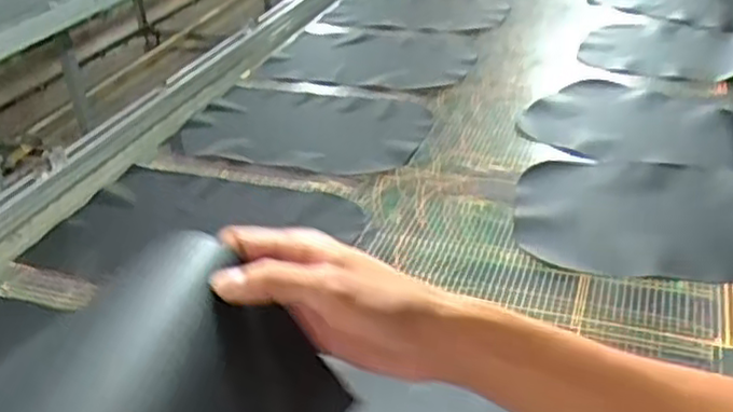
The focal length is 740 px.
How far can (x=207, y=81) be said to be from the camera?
1676 millimetres

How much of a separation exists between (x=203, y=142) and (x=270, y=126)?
13.7 centimetres

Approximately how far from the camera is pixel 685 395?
1.239ft

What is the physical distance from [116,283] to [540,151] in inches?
29.77

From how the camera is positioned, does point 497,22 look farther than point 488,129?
Yes

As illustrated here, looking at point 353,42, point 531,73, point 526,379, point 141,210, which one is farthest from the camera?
point 353,42

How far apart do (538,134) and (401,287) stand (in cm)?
106.3

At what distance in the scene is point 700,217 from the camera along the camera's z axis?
120.5cm

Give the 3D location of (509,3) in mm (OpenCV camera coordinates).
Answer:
(397, -562, 2061)

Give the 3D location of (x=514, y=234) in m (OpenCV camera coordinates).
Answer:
(0.231, 0.045, 1.156)

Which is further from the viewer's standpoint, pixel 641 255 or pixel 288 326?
pixel 641 255

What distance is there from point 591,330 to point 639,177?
0.446 meters

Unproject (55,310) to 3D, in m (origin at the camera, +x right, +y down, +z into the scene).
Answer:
(-0.457, 0.153, 1.089)

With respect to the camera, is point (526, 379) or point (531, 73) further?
point (531, 73)

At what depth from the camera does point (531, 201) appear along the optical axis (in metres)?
1.209

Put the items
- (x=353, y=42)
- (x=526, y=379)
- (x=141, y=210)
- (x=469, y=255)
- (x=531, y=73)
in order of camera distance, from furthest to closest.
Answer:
(x=353, y=42) > (x=531, y=73) > (x=141, y=210) > (x=469, y=255) > (x=526, y=379)

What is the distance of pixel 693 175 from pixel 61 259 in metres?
1.069

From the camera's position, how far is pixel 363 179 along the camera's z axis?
4.244ft

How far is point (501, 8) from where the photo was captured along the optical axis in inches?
79.98

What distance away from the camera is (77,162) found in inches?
54.01

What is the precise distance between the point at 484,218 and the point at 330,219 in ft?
0.801

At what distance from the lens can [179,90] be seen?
5.304ft

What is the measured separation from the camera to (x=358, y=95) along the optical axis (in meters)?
1.590
